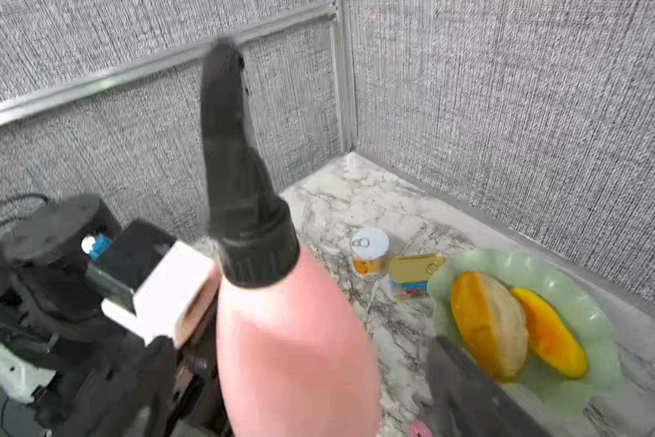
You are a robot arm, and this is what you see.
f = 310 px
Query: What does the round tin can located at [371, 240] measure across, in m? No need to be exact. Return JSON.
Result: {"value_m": 0.07}
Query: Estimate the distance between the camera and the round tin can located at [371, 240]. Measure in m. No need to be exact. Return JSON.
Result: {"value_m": 0.60}
